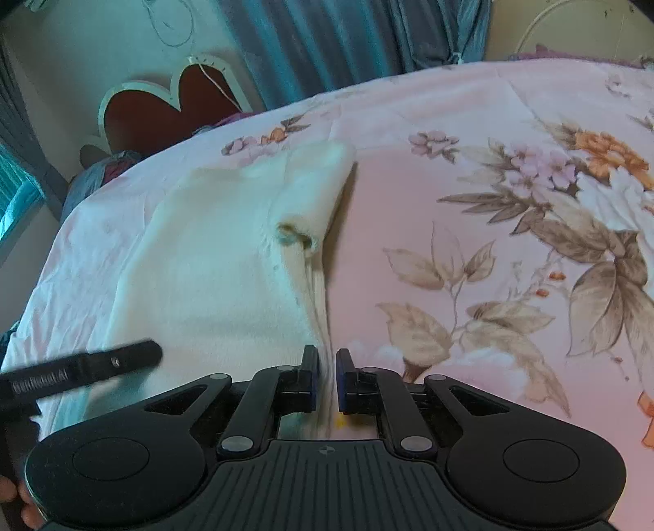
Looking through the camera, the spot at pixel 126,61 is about 111.4 centimeters away.
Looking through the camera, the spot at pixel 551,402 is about 10.5 centimeters away.
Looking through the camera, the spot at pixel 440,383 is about 8.6 centimeters away.
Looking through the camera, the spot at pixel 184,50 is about 113.5 centimeters away.
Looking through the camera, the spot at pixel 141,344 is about 15.5 centimeters away.
